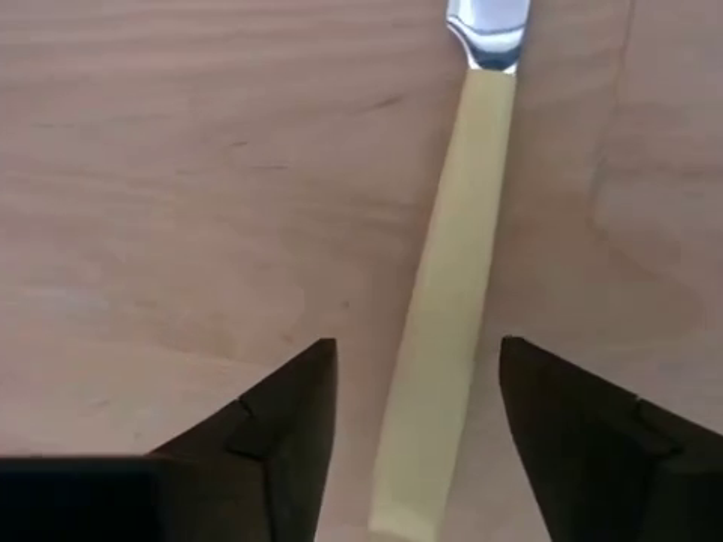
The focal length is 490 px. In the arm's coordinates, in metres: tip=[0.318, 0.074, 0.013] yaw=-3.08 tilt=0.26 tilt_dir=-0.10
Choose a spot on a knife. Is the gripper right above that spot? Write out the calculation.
Knife: at (425, 408)
Where the gripper would land: (423, 340)
Error right in the picture ≈ 0.002 m
Error up in the picture ≈ -0.017 m
Picture right, in the arm's axes = (cos(yaw), sin(yaw)) = (cos(-3.08), sin(-3.08)) = (-0.998, -0.062)
Picture up, in the arm's axes = (-sin(yaw), cos(yaw)) = (0.062, -0.998)
Move = error right × picture right + error up × picture up = 0.002 × (-0.998, -0.062) + (-0.017) × (0.062, -0.998) = (-0.003, 0.017) m
Goal = tip + move = (0.318, 0.074) + (-0.003, 0.017) = (0.315, 0.091) m
Length of the move = √((-0.003)² + 0.017²) = 0.017 m
Lined up (within 0.02 m)? 0.017 < 0.02, so yes
